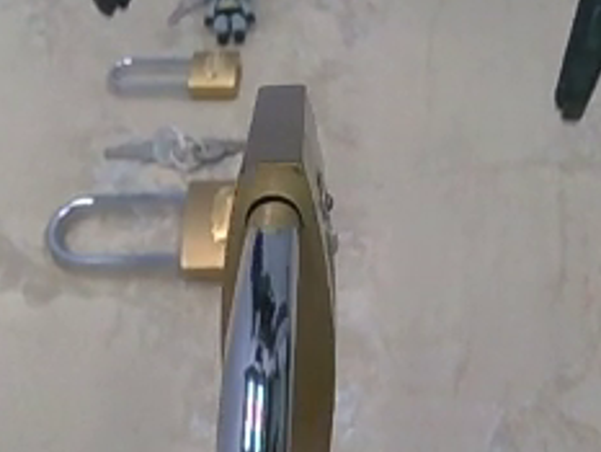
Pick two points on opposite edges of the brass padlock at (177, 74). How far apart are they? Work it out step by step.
Actual size ≈ 7.7 cm
Edges: (109, 74), (241, 74)
Apparent size = 241 - 109 = 132 px
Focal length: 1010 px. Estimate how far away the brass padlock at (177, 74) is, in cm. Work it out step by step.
Depth = focal length * actual size / apparent size = 1010 * 7.7 / 132 = 58.9 cm
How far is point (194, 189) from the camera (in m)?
0.496
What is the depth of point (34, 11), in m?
0.608
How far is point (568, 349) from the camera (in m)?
0.447
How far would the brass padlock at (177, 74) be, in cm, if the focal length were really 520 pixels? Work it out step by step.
Depth = focal length * actual size / apparent size = 520 * 7.7 / 132 = 30.3 cm
